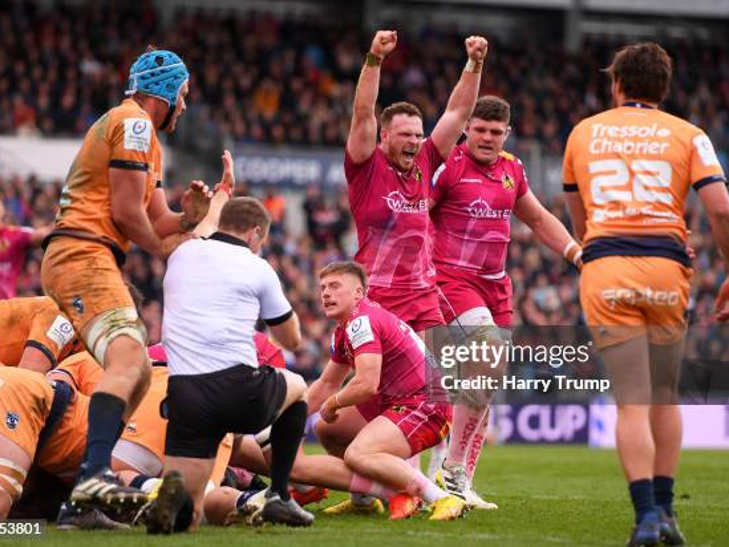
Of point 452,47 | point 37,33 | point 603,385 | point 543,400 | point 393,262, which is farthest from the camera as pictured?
point 452,47

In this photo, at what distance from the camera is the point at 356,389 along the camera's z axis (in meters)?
16.4

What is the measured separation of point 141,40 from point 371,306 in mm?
43445

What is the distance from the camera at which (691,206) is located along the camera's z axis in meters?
53.3

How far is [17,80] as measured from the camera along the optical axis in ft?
170

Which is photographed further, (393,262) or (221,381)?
(393,262)

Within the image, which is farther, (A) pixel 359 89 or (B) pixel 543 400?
(B) pixel 543 400

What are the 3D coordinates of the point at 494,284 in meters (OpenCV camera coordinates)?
(0.97, 0.08, 20.18)

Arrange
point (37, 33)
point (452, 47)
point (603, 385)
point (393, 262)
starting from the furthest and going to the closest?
point (452, 47), point (37, 33), point (393, 262), point (603, 385)

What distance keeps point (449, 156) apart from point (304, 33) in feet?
157

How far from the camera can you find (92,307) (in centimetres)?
1457

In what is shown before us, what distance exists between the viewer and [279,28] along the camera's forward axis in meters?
67.5

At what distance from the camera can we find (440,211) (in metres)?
20.1

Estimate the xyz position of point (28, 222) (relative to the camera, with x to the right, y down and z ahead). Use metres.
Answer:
(-5.09, -0.77, 41.01)

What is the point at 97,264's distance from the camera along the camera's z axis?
1481 centimetres

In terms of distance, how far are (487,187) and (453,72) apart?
4873cm

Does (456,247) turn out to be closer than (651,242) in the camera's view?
No

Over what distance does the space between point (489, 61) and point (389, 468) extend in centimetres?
5472

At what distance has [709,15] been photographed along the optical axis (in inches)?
3023

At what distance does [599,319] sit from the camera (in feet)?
45.0

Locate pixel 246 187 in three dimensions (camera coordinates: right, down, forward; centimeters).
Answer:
(-208, -151, 4768)

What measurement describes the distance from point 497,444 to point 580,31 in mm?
41593

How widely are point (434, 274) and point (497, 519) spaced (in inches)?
115
